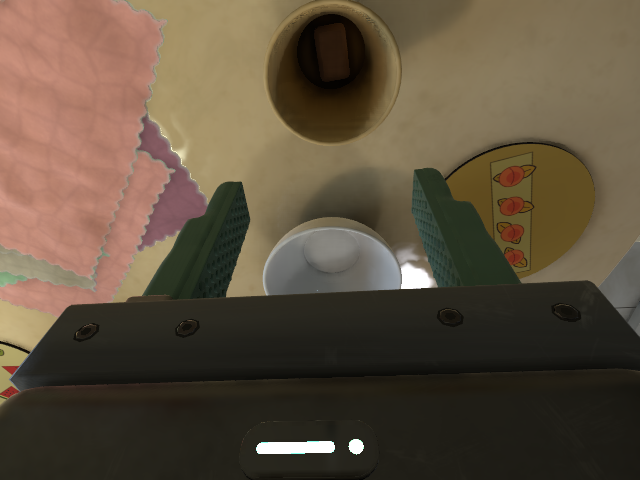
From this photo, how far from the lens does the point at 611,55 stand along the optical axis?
0.280m

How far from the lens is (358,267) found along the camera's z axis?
38.5cm

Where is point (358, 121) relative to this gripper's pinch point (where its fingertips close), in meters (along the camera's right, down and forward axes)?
(0.021, -0.056, 0.076)

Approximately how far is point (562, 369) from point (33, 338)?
587 mm

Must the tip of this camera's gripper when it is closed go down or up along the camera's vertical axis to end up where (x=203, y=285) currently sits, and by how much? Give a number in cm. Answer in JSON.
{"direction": "down", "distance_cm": 3.2}

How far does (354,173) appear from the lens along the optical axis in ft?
1.112

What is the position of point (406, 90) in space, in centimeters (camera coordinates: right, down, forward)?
(6.8, -11.8, 29.7)

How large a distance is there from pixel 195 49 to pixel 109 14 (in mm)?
61

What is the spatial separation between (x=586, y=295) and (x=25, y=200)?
41.4 cm

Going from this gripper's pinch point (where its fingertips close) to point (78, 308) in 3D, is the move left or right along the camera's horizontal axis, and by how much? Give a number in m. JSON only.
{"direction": "left", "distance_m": 0.056}

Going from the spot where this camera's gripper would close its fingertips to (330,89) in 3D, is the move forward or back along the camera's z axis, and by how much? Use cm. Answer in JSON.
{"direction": "forward", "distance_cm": 13.0}

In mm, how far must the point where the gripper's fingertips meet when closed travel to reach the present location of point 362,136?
79

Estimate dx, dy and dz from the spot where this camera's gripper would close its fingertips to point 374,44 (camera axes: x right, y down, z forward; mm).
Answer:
(32, -107, 80)

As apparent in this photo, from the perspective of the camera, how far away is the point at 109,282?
0.414 metres

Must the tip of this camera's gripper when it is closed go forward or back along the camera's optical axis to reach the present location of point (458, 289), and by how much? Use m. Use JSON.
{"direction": "back", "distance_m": 0.087}

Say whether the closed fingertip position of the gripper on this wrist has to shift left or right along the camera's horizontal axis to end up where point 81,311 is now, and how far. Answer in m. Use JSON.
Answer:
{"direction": "left", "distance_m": 0.055}

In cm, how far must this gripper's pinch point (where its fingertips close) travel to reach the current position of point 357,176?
18.4

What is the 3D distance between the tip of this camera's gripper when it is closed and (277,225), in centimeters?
21.5

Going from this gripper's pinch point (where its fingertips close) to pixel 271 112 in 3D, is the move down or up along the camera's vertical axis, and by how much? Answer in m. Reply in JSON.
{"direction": "up", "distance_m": 0.085}

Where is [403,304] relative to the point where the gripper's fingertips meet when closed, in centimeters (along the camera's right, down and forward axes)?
(1.3, 3.2, -8.9)
